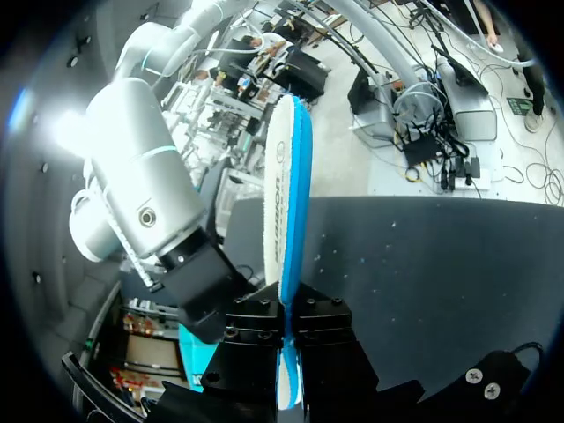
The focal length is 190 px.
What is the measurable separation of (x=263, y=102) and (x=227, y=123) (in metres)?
1.854

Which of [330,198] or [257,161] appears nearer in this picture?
[330,198]

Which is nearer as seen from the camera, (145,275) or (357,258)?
(145,275)

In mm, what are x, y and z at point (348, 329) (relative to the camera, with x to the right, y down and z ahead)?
(27, 49, 68)

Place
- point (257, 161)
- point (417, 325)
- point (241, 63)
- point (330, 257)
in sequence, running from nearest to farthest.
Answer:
1. point (417, 325)
2. point (330, 257)
3. point (241, 63)
4. point (257, 161)

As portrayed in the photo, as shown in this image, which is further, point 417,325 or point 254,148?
point 254,148

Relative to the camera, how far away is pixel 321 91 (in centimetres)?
172.5

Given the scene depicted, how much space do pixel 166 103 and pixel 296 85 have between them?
1.416 m

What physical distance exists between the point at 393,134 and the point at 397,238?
0.842 meters

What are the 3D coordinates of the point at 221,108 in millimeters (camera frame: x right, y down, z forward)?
(-751, -1228, 1770)

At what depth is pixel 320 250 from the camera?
308 millimetres

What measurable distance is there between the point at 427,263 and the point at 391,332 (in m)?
0.095

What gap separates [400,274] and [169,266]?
0.253 metres

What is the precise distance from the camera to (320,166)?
152.7cm

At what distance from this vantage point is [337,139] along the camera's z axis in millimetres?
1416

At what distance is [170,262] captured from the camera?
147 millimetres

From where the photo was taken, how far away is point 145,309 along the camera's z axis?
2454mm

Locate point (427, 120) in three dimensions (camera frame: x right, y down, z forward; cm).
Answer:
(71.1, -49.0, 64.9)

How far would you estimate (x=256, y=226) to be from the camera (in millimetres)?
541

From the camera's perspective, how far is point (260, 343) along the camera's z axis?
62 mm

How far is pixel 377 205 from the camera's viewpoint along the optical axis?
0.786 ft

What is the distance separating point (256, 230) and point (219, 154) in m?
3.861

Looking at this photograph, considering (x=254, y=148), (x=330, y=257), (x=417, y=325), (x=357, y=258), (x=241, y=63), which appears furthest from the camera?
(x=254, y=148)
